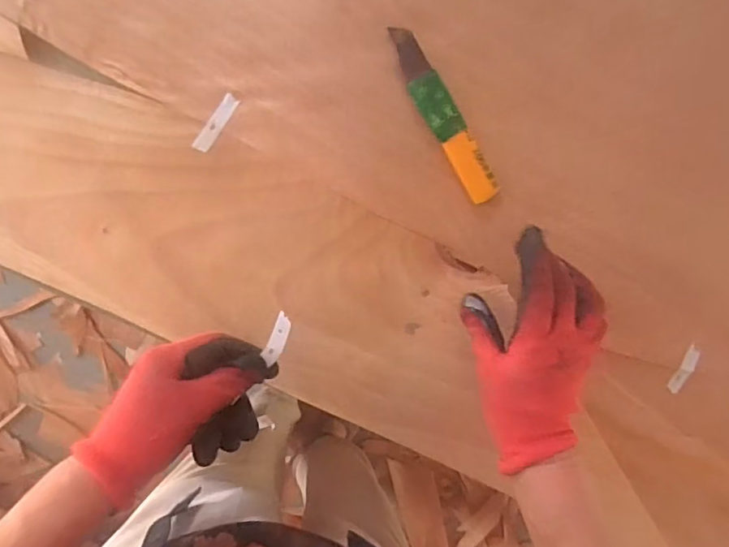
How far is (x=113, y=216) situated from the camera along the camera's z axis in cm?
46.2

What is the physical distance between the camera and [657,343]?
0.51 meters

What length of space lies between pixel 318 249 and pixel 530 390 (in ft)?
0.69

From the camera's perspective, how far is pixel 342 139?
46.3 cm

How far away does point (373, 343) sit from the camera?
495 millimetres

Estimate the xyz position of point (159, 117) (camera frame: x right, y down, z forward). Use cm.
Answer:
(-17.3, -13.2, 45.1)

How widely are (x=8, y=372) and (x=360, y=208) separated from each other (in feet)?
3.64

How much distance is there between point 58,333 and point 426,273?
3.439ft

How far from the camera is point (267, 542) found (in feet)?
1.43

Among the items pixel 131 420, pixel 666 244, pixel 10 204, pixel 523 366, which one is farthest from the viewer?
pixel 666 244

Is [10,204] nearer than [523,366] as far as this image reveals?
No

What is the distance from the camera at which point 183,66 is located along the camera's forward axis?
450 mm

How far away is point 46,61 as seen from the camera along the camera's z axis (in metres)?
0.43

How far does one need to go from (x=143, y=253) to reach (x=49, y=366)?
36.38 inches

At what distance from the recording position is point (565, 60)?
49.3 centimetres

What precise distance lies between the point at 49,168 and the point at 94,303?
122 mm

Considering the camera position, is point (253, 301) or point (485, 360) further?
point (253, 301)

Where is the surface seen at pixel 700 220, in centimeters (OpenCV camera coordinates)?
(31.3, -5.0, 49.8)

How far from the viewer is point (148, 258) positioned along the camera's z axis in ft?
1.55

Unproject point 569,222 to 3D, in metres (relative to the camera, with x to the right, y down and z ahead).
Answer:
(0.187, -0.046, 0.488)

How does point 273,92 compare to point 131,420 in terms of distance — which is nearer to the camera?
point 131,420

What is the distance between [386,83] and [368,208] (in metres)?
0.11

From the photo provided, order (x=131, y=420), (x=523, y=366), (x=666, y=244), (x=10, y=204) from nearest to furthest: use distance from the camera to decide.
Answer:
(x=131, y=420)
(x=523, y=366)
(x=10, y=204)
(x=666, y=244)
